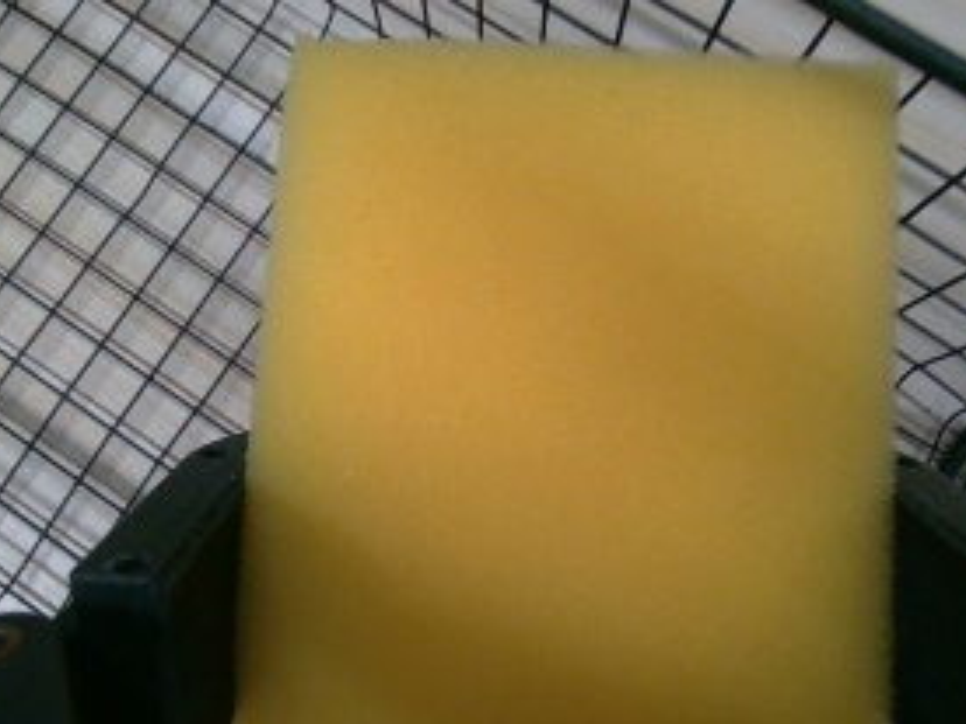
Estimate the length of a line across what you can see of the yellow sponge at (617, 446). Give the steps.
Physical size ≈ 5.9 cm
Edge pixels: (252, 440), (885, 451)
Apparent size = √((885 − 252)² + (451 − 440)²) = 633 px
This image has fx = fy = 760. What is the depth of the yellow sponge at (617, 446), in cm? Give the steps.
Depth = focal length × physical size / apparent size = 760 × 5.9 / 633 = 7.1 cm
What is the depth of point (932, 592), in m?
0.068
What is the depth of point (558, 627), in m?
0.069
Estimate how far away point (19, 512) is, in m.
0.160
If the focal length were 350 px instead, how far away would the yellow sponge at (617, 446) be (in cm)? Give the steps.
Depth = focal length × physical size / apparent size = 350 × 5.9 / 633 = 3.3 cm
